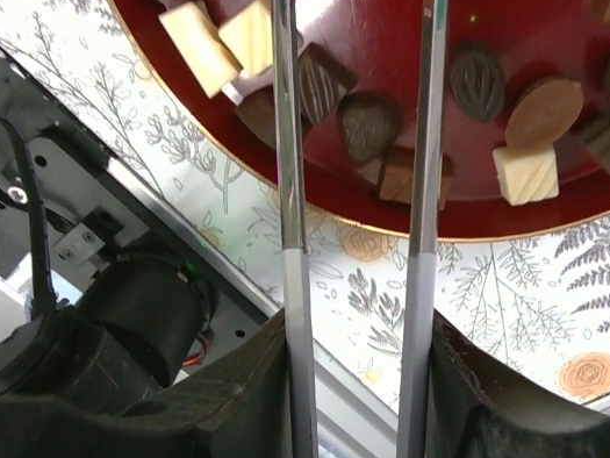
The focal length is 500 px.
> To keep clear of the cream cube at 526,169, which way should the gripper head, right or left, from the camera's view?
left
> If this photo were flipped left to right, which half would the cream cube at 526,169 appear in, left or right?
left
